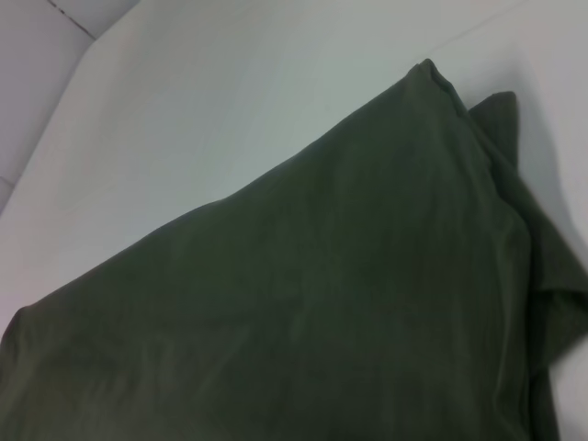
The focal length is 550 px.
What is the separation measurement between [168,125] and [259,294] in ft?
1.104

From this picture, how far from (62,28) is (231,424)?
103.6cm

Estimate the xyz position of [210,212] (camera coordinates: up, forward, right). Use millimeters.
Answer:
(8, 455, -72)

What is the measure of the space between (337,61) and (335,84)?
27 millimetres

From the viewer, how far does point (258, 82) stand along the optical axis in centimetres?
52.8

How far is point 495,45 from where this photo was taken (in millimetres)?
332

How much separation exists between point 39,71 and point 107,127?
386 mm

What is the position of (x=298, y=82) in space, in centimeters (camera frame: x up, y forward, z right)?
(11.9, 47.4, -0.1)

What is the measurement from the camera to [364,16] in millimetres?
456

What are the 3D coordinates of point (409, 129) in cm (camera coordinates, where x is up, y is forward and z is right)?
(5.6, 33.7, 6.6)

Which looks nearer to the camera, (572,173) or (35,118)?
(572,173)

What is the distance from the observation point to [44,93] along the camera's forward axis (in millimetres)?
1064

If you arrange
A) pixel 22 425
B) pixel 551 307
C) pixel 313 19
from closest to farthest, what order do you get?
1. pixel 551 307
2. pixel 22 425
3. pixel 313 19

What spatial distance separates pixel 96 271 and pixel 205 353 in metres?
0.231

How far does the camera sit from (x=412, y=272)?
27.9 centimetres

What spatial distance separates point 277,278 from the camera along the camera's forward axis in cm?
35.0

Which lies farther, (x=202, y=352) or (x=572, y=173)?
(x=202, y=352)

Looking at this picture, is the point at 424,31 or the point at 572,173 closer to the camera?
the point at 572,173

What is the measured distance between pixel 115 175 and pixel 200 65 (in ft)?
0.537

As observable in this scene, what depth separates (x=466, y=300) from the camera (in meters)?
0.251

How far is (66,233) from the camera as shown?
0.671 meters

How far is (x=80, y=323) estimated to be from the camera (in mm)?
503

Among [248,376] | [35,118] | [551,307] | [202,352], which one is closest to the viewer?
[551,307]
